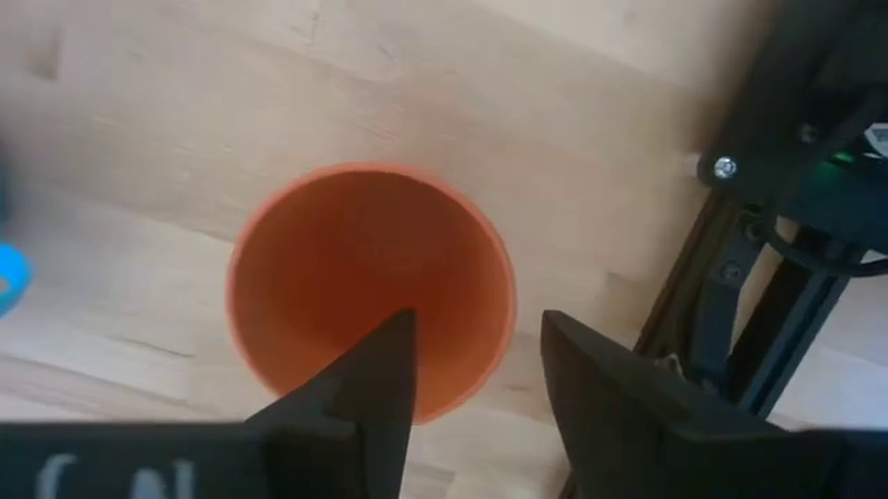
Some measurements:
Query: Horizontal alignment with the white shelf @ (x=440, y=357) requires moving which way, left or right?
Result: no white shelf in view
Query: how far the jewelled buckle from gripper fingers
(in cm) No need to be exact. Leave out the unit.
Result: not in the image
